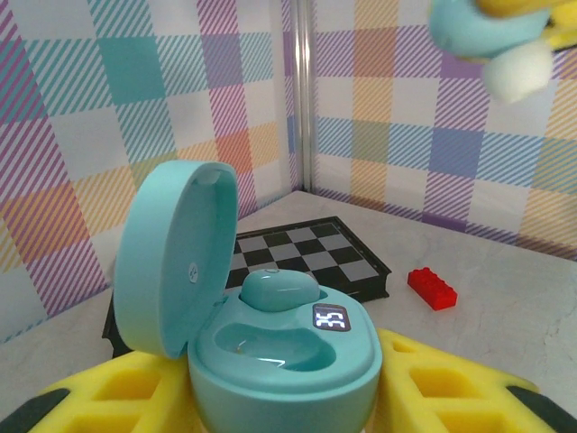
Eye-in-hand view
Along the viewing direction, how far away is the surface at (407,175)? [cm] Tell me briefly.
74.4cm, roughly.
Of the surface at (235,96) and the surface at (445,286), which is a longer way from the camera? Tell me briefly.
The surface at (235,96) lies farther out.
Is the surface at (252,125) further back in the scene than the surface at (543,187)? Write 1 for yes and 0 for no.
1
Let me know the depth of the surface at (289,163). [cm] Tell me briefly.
It's 86.6cm away.
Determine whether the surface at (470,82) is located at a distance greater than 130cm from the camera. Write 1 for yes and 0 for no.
0
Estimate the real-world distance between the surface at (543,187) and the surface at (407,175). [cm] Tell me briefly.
My estimate is 23.7cm.
